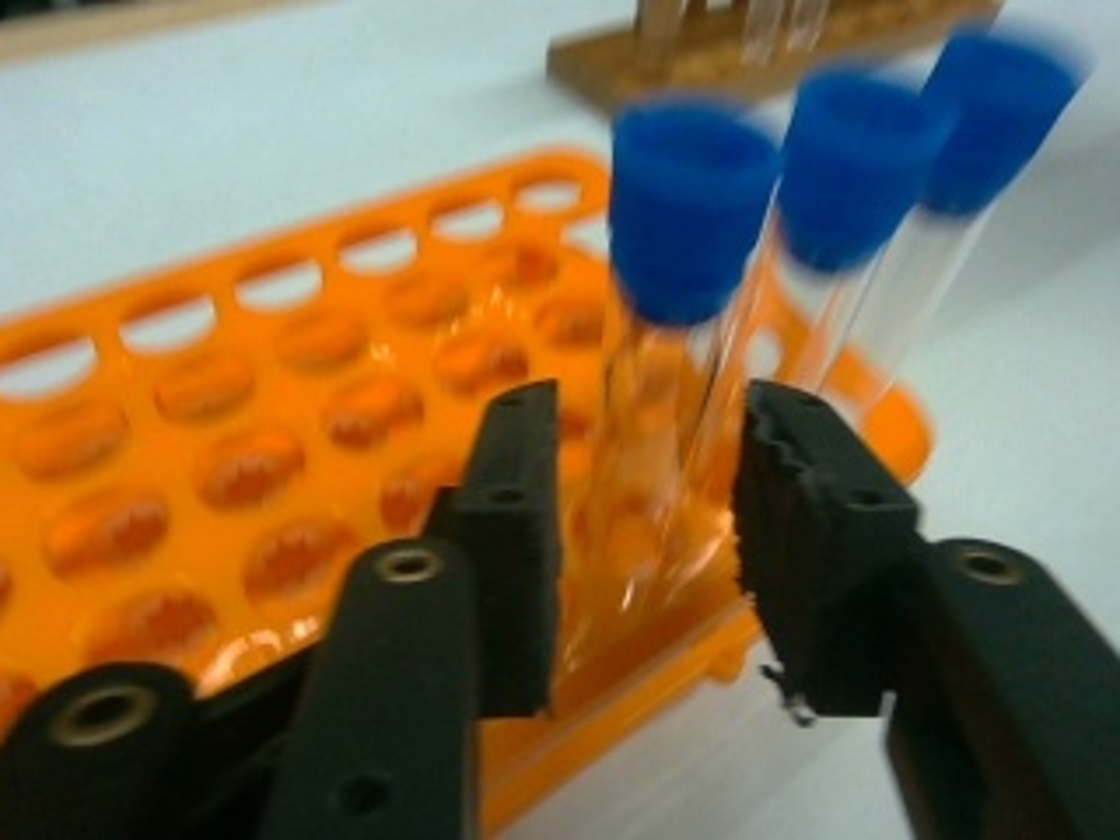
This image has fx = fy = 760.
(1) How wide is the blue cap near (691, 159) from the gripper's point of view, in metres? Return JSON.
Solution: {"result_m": 0.014}
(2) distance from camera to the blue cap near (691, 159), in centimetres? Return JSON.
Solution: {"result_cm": 6.9}
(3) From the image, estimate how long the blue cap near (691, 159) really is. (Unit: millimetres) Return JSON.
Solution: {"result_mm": 20}
